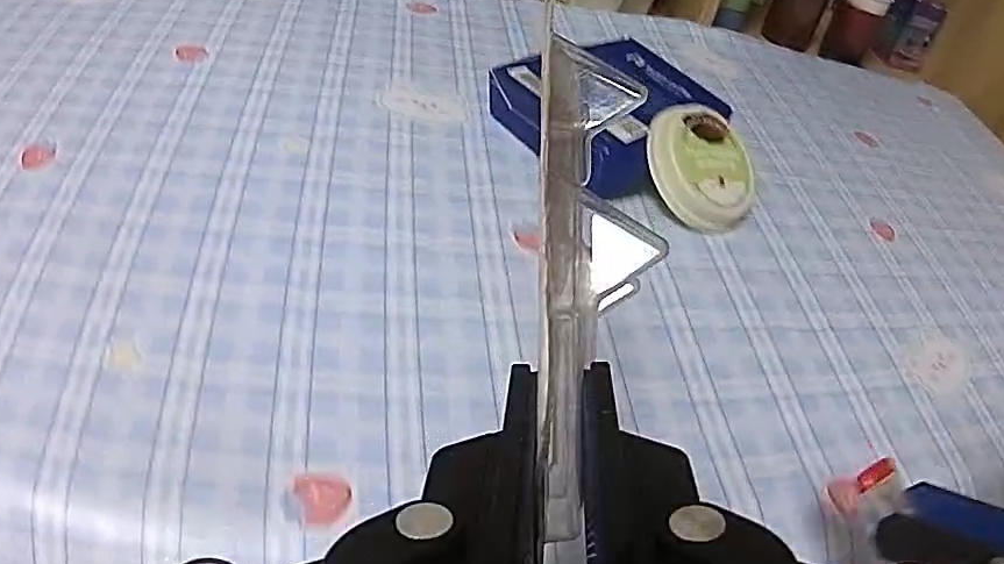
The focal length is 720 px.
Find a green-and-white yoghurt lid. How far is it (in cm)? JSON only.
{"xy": [700, 183], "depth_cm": 45.8}
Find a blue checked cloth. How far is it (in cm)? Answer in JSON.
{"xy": [154, 241], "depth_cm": 34.5}
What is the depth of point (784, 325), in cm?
41.8
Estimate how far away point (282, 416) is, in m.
0.288
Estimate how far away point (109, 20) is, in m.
0.507
